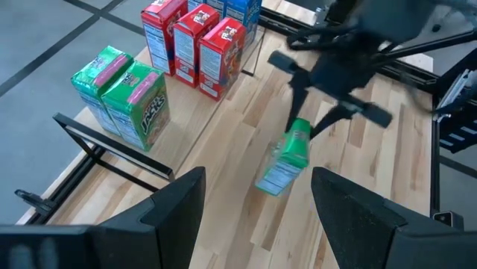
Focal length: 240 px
**Fingertips to the red box at x=199, y=21: how far? No need to be exact. Say it as you would aloud.**
Thirteen inches

**Is the green box at x=135, y=98 positioned to the left or right of the gripper in this frame?**
Left

**How far does the TCP still need to travel forward to reach the level of the green box at x=135, y=98? No need to be exact. Say it as you would aloud.**
Eight inches

